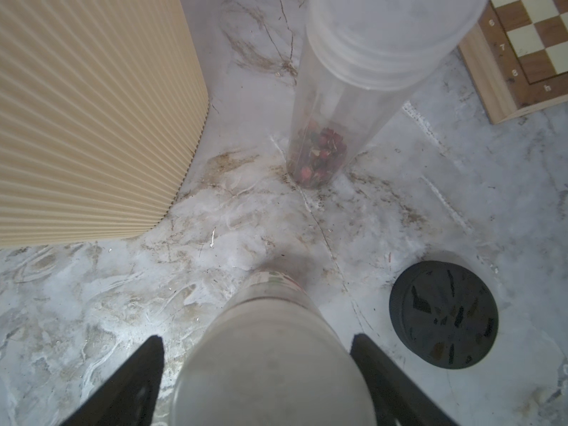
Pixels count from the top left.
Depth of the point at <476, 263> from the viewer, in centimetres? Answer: 25.2 centimetres
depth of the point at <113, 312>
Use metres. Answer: 0.228 metres
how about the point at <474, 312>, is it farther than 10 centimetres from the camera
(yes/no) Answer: yes
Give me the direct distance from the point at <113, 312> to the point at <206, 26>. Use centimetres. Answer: 31.3 centimetres
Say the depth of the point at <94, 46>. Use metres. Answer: 0.095 metres
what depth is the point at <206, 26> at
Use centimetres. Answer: 26.8 centimetres
